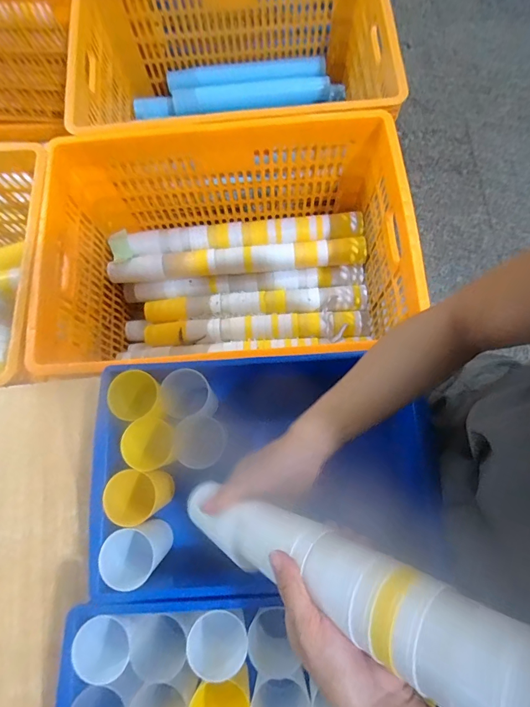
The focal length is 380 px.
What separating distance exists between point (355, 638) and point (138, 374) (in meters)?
0.358

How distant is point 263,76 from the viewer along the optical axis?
102.0 centimetres

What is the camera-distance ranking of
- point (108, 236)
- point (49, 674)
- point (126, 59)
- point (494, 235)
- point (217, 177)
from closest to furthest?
1. point (49, 674)
2. point (217, 177)
3. point (108, 236)
4. point (126, 59)
5. point (494, 235)

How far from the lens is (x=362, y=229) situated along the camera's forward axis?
87.9cm

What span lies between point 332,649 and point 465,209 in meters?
1.639

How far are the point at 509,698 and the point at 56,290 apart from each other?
793 mm

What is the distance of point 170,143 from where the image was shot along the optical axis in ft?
2.510

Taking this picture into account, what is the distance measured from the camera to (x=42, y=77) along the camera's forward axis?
1.116 m

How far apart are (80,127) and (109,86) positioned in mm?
336

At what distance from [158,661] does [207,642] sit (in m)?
0.055

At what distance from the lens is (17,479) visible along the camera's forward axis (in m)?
0.566

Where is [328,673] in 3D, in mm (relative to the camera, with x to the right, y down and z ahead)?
(43, 214, 257)

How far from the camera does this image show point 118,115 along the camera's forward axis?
101.3 centimetres

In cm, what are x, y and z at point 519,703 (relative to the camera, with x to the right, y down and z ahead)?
(13.0, 17.8, 19.4)

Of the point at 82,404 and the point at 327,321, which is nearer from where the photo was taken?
the point at 82,404

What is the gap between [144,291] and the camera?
947 millimetres

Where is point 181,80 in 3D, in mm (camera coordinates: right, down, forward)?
(-230, -751, 1050)

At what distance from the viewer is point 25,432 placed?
580 mm

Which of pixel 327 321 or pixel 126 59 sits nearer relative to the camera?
pixel 327 321

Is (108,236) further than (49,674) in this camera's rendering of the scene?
Yes

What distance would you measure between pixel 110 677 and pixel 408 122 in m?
1.917

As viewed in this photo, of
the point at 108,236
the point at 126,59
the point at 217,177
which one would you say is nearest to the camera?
the point at 217,177

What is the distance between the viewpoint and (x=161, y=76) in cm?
110.0
